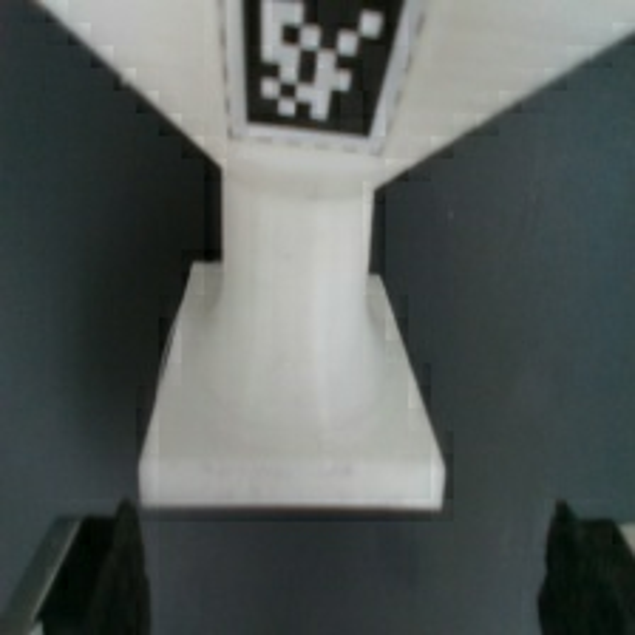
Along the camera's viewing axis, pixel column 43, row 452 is 129 millimeters out.
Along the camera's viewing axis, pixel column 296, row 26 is 57 millimeters out.
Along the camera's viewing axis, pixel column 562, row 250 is 143 millimeters out.
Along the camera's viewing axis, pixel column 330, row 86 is 64 millimeters out.
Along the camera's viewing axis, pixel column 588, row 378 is 147 millimeters out.
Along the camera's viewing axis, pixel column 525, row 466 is 147 millimeters out.
